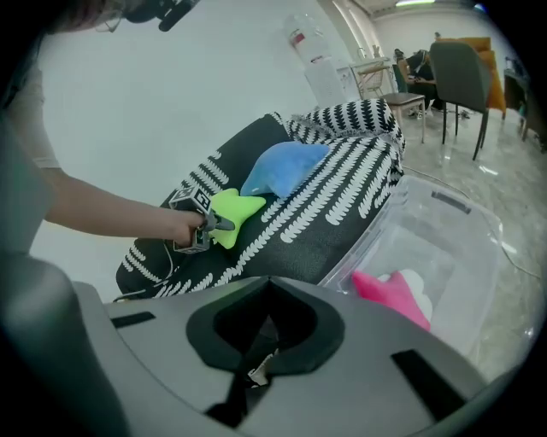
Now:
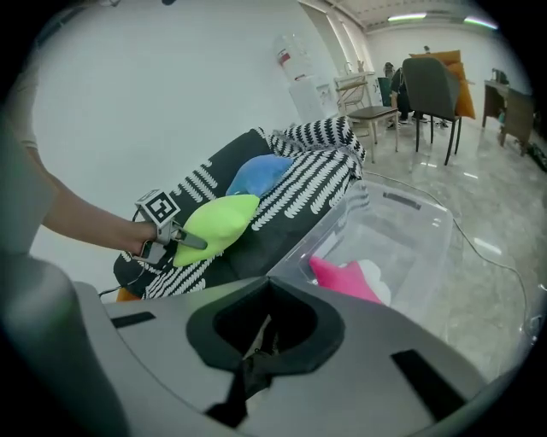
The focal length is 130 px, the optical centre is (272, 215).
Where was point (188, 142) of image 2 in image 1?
[192, 131]
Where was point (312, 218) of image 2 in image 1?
[360, 223]
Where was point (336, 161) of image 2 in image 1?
[378, 151]
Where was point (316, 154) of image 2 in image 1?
[351, 142]
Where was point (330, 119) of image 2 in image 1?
[367, 101]
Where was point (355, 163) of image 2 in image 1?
[397, 154]
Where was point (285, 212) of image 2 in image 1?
[327, 217]
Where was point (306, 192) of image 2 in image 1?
[350, 189]
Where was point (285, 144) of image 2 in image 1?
[309, 130]
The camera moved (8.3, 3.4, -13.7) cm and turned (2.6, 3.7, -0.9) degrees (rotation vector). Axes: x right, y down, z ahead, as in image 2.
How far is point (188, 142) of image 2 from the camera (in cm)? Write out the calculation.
Same point in image 1: (192, 131)
Lens distortion: too large to triangulate
Depth by eye ≈ 70.8 cm
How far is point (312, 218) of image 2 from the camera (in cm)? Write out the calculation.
Same point in image 1: (360, 223)
Lens distortion: too large to triangulate
Depth by eye ≈ 50.2 cm
